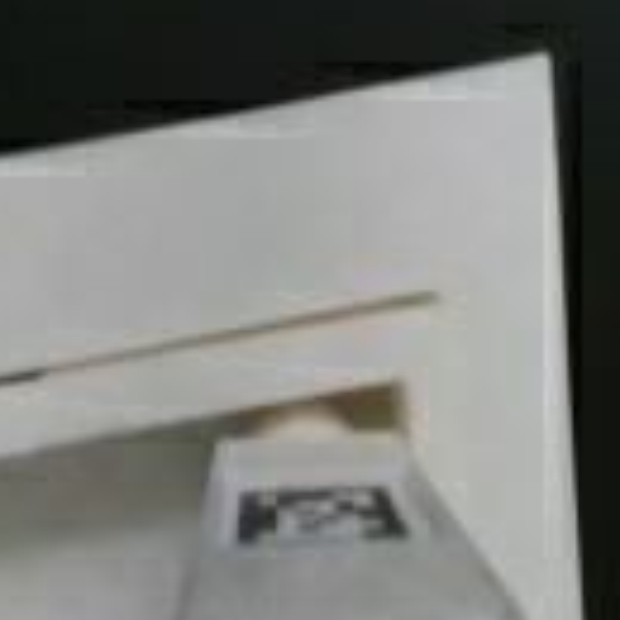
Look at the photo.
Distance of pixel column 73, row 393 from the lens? ~12.4 cm.
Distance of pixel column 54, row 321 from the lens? ~12.4 cm.
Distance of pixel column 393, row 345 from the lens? ~12.5 cm.
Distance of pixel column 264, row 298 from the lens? ~12.4 cm.
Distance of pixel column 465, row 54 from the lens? ~15.3 cm.
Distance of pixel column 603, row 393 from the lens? ~15.6 cm.
